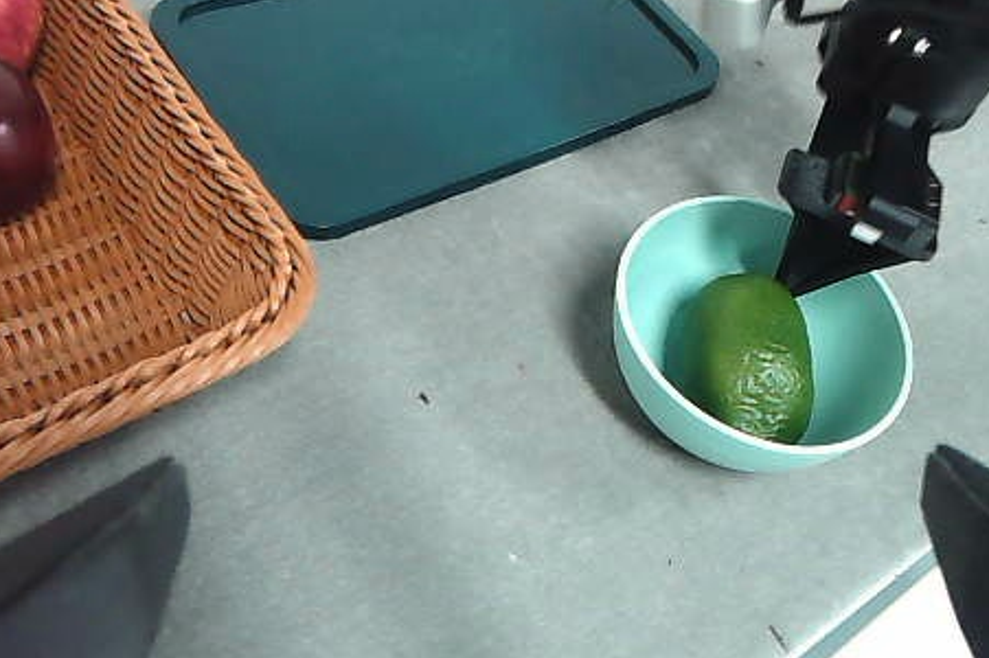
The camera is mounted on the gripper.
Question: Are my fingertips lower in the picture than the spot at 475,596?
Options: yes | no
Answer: no

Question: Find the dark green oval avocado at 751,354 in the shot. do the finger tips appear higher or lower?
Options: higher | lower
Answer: lower

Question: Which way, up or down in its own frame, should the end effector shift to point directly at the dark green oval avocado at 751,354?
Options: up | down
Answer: down

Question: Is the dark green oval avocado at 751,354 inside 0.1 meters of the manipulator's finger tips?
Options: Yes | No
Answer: No

